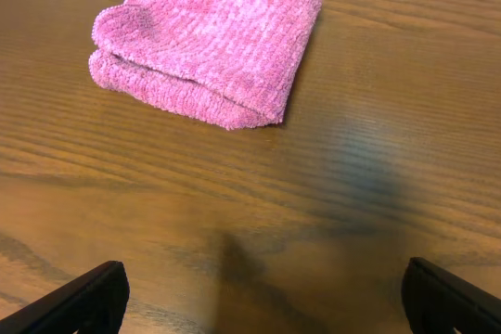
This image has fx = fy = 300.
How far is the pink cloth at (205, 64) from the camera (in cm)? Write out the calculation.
Actual size ~ 15.2 cm
Opposite edges: (89, 64), (298, 64)
Size in pixels = 298 - 89 = 209 px
Distance = focal length * actual size / size in pixels = 300 * 15.2 / 209 = 21.8 cm
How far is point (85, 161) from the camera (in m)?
0.211
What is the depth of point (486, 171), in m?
0.192
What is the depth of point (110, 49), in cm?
21.1
